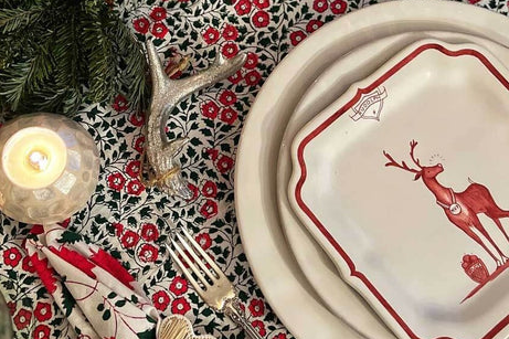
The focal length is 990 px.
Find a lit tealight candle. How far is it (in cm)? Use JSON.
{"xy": [34, 158], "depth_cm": 59.3}
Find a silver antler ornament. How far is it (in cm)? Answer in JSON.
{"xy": [165, 107], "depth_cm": 63.7}
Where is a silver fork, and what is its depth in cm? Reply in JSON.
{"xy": [218, 290], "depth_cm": 63.4}
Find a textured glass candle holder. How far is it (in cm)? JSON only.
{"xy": [38, 169], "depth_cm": 59.6}
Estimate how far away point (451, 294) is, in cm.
61.3
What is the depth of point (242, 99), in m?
0.66
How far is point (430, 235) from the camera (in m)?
0.62
